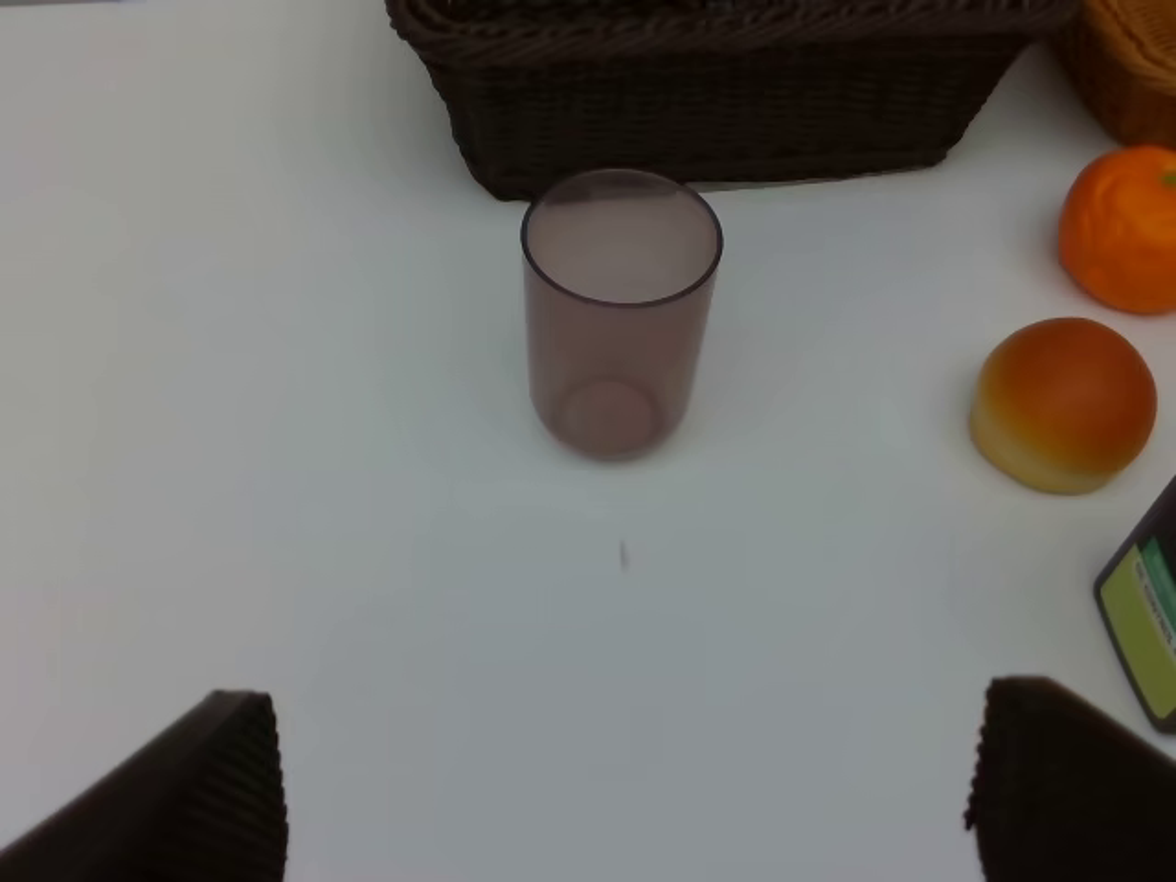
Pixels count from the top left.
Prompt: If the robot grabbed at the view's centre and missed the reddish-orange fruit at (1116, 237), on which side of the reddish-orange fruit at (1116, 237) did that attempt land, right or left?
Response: left

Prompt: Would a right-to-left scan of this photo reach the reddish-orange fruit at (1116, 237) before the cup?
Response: yes

